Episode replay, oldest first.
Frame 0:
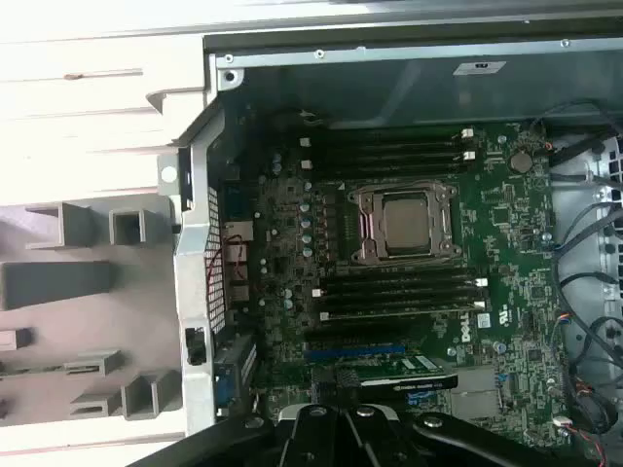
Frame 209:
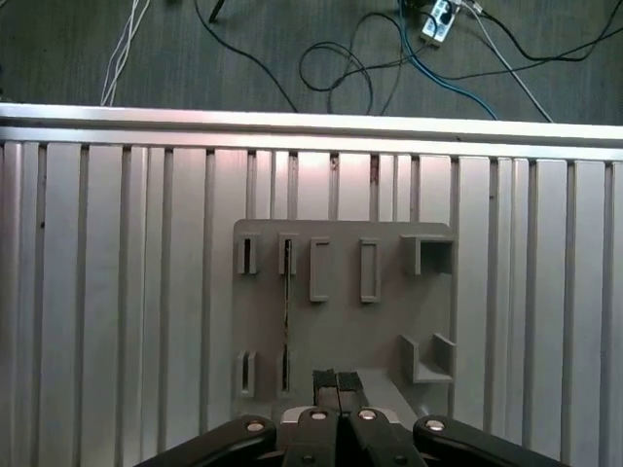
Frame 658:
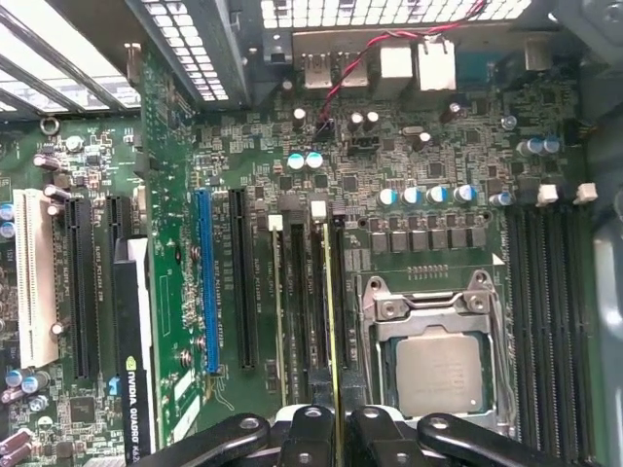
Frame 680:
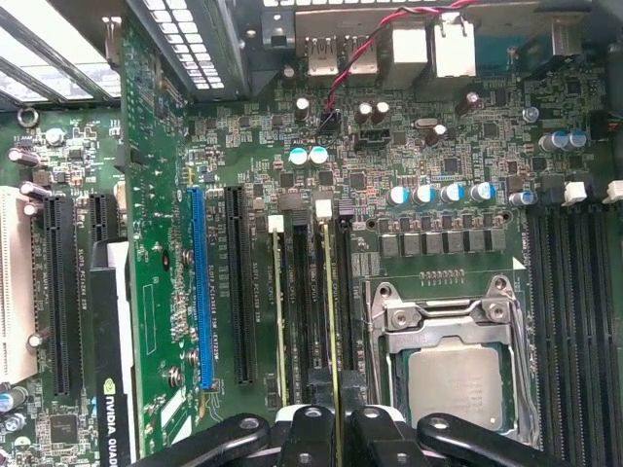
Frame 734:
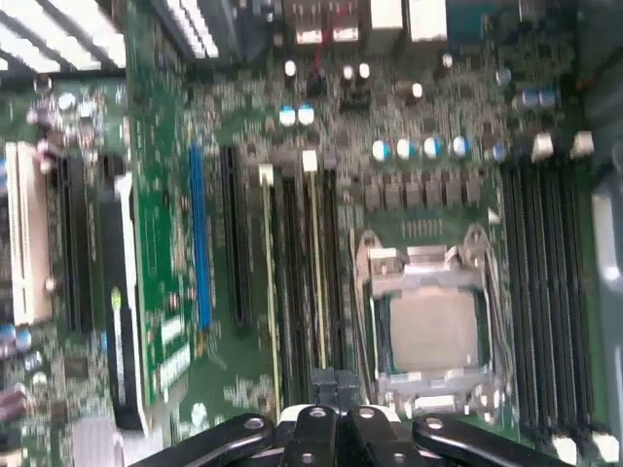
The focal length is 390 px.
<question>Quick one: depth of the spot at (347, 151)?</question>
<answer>20.0cm</answer>
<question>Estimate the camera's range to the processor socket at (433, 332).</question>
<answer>19.2cm</answer>
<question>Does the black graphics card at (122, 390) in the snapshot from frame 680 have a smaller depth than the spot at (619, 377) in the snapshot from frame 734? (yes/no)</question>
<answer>yes</answer>
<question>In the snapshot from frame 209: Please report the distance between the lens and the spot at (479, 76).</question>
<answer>123.3cm</answer>
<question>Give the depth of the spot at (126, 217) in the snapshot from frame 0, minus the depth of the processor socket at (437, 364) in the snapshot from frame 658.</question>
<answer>14.3cm</answer>
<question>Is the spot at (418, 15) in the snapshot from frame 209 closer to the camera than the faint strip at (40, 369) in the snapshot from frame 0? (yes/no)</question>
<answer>no</answer>
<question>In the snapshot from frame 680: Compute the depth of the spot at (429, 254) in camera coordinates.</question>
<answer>18.2cm</answer>
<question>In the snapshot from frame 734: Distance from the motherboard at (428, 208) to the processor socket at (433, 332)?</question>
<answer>6.3cm</answer>
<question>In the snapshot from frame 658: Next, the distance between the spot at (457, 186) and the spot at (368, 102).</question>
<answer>6.4cm</answer>
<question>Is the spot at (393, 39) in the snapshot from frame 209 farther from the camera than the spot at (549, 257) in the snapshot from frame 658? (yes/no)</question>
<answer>yes</answer>
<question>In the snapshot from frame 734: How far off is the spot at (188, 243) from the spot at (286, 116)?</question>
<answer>8.1cm</answer>
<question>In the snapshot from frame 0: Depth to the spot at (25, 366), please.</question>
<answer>35.8cm</answer>
